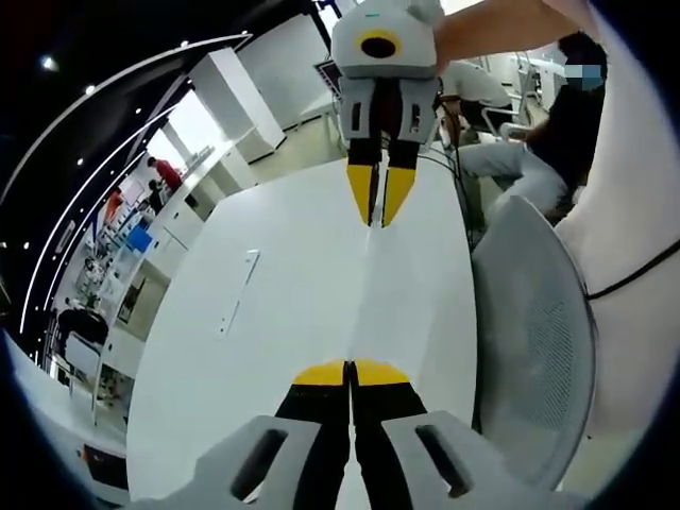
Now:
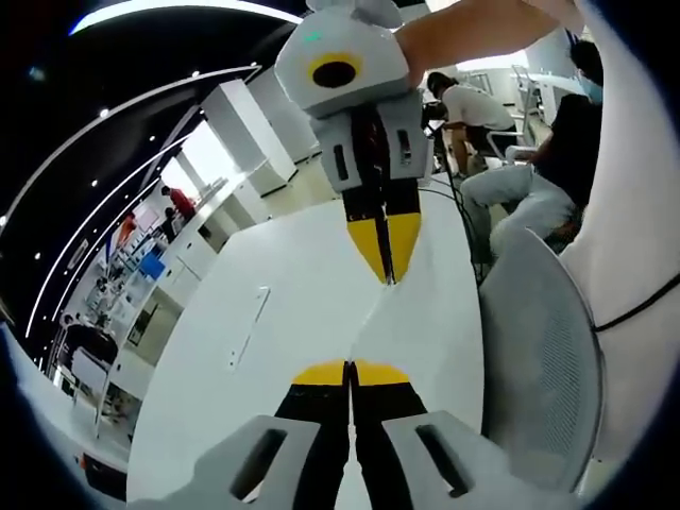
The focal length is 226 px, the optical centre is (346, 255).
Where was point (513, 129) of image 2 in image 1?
[509, 107]
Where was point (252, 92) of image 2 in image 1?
[241, 61]
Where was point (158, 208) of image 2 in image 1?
[144, 181]
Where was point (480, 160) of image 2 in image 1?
[473, 135]
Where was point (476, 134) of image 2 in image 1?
[471, 109]
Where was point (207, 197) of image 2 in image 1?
[194, 166]
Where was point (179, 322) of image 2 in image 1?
[166, 294]
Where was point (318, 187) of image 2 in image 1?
[306, 153]
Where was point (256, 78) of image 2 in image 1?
[246, 46]
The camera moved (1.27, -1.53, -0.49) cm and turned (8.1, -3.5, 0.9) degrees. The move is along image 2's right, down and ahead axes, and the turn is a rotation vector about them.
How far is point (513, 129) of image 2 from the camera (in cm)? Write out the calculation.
Match in image 1: (509, 107)
Lens distortion: too large to triangulate
Depth by eye ≈ 118.9 cm
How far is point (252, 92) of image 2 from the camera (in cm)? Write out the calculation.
Match in image 1: (241, 61)
Lens distortion: too large to triangulate
Depth by eye ≈ 382.0 cm
